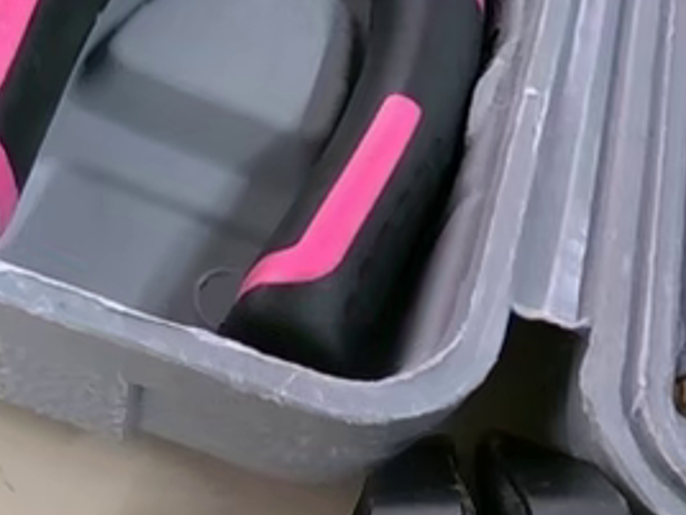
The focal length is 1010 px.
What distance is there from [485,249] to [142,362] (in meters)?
0.032

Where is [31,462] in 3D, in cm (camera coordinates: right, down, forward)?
(-2.8, 1.9, 9.2)

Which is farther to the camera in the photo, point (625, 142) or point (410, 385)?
point (625, 142)

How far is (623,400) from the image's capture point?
0.086 metres

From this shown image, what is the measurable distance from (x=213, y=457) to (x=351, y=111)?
38 millimetres

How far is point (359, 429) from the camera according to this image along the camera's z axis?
3.12 inches

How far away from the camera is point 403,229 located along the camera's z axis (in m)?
0.096

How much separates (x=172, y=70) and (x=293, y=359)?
0.040 m

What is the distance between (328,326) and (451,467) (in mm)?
16

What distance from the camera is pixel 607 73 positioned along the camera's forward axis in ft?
0.369

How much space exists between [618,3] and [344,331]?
2.29 inches

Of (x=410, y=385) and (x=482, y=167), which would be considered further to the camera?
(x=482, y=167)

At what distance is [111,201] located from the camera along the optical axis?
10.8 cm

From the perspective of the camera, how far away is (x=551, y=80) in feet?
0.354

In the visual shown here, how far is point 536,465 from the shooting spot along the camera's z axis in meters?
0.084

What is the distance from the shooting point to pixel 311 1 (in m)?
0.120

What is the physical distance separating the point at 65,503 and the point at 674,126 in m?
0.075

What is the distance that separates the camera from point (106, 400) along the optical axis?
0.086 m

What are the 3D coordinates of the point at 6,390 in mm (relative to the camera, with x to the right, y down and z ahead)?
(-30, 12, 89)

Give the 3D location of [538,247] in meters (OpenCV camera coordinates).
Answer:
(0.018, -0.001, 0.094)
